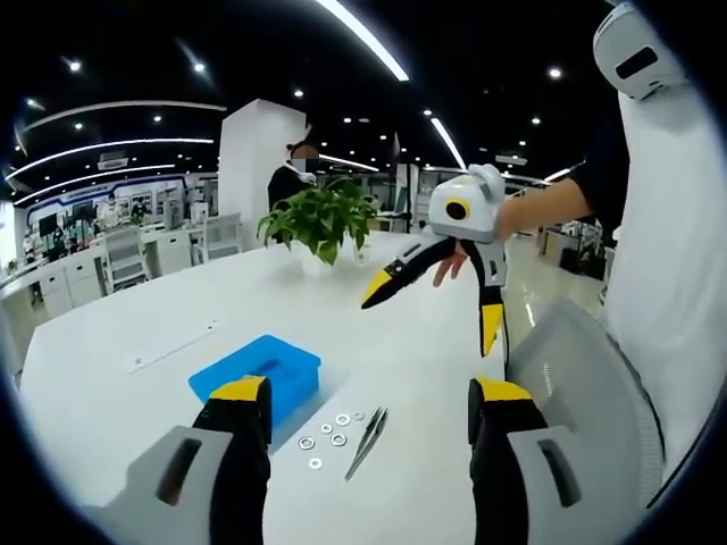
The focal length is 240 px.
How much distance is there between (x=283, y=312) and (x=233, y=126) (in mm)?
3718

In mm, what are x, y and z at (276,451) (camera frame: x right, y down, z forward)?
(-108, 209, 209)

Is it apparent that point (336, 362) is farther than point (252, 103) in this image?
No

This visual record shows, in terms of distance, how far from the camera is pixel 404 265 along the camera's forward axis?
0.270 m

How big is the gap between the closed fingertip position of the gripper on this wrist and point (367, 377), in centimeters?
26.3

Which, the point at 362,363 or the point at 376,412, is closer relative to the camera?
the point at 376,412

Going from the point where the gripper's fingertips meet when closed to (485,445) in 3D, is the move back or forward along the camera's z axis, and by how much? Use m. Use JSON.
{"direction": "back", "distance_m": 0.053}

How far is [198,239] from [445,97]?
3987mm

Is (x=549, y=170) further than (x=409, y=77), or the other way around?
(x=549, y=170)

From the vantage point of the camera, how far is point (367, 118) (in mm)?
3800

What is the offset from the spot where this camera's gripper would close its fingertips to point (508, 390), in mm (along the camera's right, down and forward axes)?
(60, -6, -30)

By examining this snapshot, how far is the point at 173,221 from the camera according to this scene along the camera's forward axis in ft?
7.793

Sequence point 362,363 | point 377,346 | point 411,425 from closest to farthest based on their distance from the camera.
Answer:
point 411,425
point 362,363
point 377,346

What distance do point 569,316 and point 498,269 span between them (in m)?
0.209

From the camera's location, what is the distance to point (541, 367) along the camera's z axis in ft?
1.015

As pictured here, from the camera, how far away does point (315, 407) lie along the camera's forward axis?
28.9cm

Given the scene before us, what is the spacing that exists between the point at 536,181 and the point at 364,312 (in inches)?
248.02

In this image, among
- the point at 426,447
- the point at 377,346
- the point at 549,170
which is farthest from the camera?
the point at 549,170

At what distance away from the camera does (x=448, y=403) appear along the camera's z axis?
29.7 centimetres

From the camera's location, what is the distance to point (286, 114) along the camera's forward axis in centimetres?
293.7

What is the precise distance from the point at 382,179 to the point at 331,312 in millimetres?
5489

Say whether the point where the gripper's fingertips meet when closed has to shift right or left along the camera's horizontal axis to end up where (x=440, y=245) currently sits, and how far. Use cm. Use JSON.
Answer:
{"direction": "right", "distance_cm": 8.0}

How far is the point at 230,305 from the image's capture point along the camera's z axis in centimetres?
56.1

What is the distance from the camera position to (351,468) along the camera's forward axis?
0.199m

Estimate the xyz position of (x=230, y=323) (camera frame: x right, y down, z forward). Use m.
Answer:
(-0.319, 0.114, 0.479)

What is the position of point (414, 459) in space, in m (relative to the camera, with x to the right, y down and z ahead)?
(0.052, 0.214, 0.211)

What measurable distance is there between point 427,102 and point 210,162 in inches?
199.58
